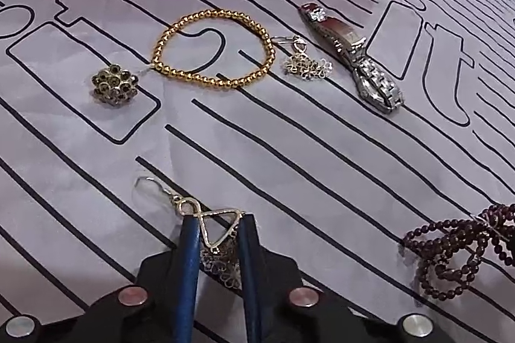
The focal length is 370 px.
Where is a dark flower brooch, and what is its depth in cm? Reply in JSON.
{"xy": [113, 86], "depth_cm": 14.3}
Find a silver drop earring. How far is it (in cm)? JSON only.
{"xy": [215, 244], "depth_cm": 12.7}
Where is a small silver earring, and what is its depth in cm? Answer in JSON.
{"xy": [305, 63], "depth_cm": 18.1}
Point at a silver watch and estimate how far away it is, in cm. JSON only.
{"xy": [354, 60], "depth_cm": 18.3}
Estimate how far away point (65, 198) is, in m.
0.125
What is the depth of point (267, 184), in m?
0.144
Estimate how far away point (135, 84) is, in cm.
14.9
